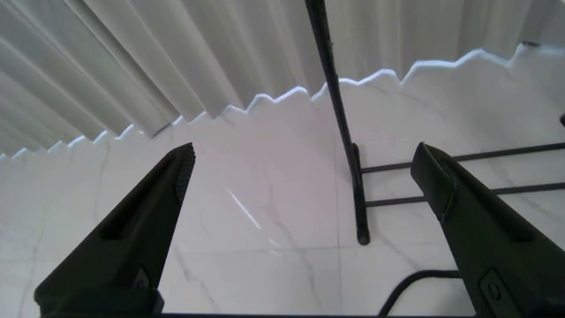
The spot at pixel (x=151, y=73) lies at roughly 4.6 feet from the camera.
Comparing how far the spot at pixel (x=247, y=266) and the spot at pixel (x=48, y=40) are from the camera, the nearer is the spot at pixel (x=247, y=266).
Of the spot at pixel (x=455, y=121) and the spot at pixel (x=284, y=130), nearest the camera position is the spot at pixel (x=455, y=121).
